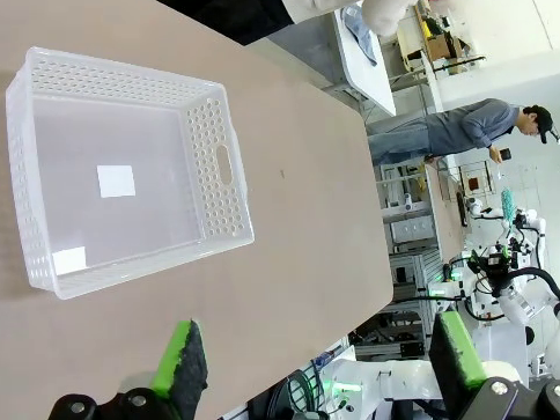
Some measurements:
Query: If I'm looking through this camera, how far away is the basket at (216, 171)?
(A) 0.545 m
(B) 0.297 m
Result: A
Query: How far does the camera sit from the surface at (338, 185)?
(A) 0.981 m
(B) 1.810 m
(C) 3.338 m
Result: A
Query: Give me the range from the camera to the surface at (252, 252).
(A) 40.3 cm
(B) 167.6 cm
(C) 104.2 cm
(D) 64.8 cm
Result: D
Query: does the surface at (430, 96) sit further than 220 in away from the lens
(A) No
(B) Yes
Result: A
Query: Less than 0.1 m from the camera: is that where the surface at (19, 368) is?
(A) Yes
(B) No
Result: B
